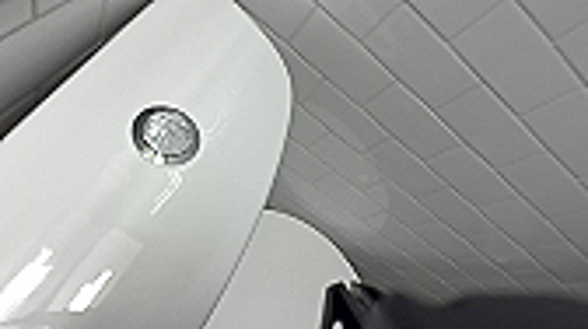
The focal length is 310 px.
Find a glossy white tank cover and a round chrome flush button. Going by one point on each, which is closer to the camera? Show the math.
Glossy white tank cover: at (124, 232), depth ≈ 23.3 cm
Round chrome flush button: at (166, 134), depth ≈ 27.5 cm
Comparison: 23.3 < 27.5
Closer: glossy white tank cover
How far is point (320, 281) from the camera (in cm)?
74.8
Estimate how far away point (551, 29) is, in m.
0.340
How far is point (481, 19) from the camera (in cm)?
35.3
